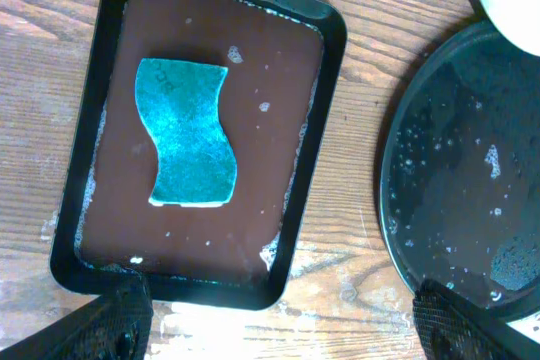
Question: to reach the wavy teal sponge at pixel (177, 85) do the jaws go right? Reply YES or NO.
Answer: NO.

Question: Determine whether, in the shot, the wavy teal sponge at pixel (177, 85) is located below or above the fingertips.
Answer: Above.

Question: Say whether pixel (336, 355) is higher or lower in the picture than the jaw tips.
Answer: Lower.

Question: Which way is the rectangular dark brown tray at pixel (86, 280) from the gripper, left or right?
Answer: Left.

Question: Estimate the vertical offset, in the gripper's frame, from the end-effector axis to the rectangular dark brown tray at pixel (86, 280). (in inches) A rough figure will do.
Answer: 5 in down.

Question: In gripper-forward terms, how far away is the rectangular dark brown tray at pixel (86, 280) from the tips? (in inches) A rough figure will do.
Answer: 5 in.

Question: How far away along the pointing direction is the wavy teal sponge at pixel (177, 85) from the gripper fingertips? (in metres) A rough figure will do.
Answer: 0.19 m.

